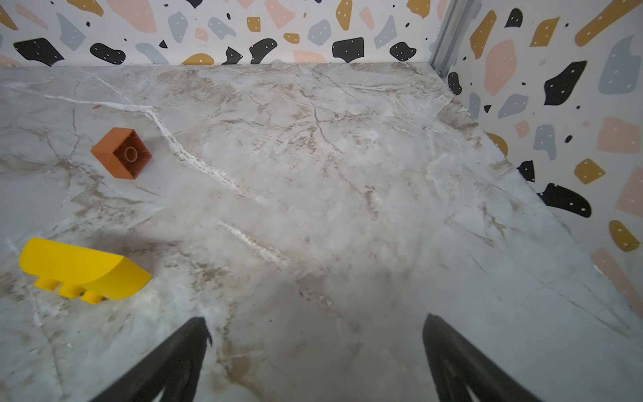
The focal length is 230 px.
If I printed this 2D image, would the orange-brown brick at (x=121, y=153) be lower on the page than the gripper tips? no
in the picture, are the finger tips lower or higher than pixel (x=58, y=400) higher
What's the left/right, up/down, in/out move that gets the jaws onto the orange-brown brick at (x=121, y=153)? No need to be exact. left by 18 cm / up by 3 cm / forward by 13 cm
